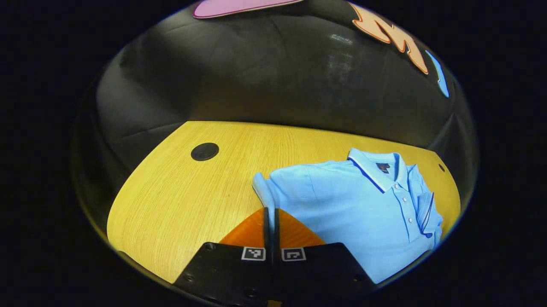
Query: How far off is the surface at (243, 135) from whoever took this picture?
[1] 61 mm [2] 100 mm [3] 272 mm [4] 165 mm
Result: [3]
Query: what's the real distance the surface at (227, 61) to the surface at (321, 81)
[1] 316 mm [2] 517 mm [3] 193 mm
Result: [3]
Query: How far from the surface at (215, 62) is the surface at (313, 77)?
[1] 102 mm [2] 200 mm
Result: [2]
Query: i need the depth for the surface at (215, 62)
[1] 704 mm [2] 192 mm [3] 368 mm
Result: [2]
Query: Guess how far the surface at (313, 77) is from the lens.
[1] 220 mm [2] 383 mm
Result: [1]
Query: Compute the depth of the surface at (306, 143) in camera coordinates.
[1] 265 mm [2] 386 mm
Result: [1]
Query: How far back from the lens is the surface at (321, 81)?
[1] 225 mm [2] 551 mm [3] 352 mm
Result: [1]
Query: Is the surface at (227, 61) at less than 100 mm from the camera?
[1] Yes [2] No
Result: [2]
